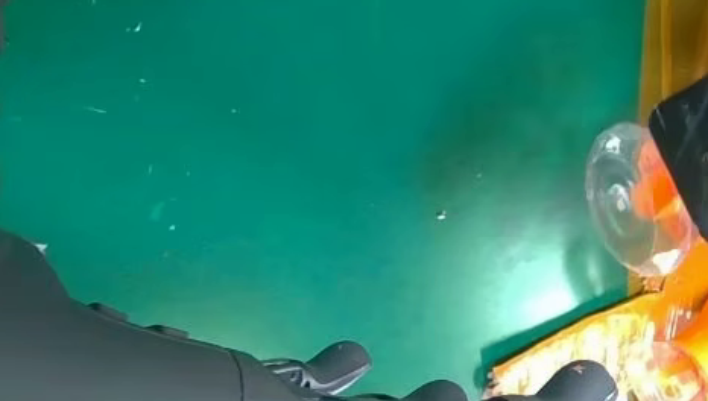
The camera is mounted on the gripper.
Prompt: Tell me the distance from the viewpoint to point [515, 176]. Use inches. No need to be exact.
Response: 12 inches

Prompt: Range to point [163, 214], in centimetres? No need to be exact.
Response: 25 centimetres

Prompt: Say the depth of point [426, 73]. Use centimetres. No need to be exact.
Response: 24 centimetres

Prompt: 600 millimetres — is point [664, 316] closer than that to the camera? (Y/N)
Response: Y

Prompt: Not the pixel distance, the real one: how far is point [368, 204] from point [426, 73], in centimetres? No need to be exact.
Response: 6 centimetres

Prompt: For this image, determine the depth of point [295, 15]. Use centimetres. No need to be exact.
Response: 22 centimetres

